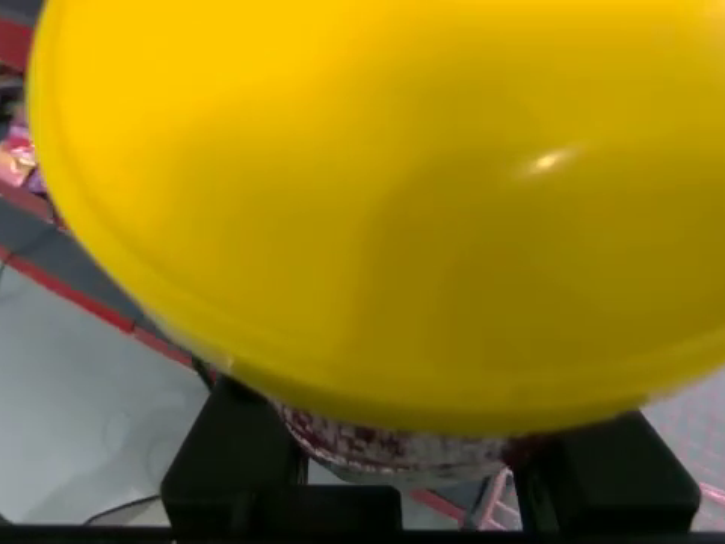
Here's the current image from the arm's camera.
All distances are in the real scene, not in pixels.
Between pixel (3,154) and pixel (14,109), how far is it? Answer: 12.8 centimeters
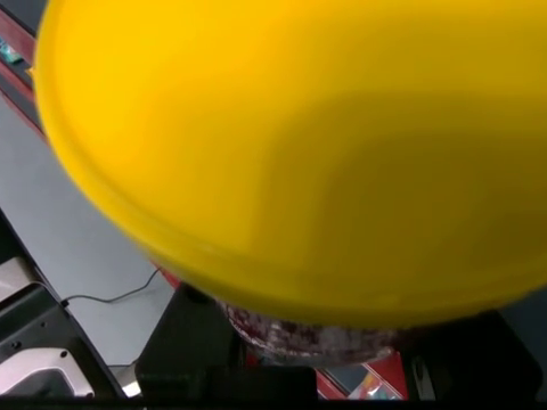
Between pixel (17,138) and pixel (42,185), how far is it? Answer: 31.6 centimeters
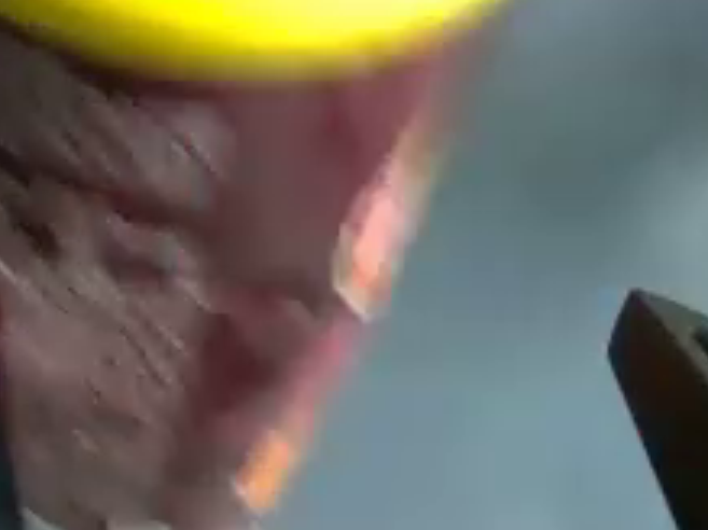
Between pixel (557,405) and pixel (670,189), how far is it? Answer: 9.8 centimeters
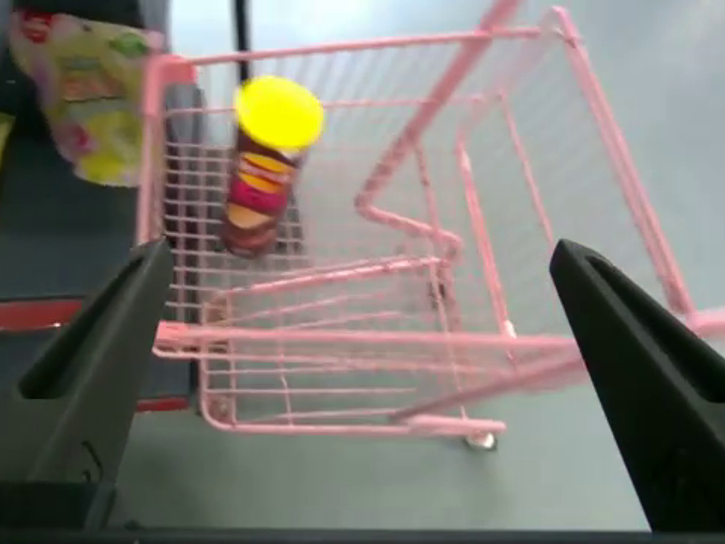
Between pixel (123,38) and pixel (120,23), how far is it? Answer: 2.1 centimeters
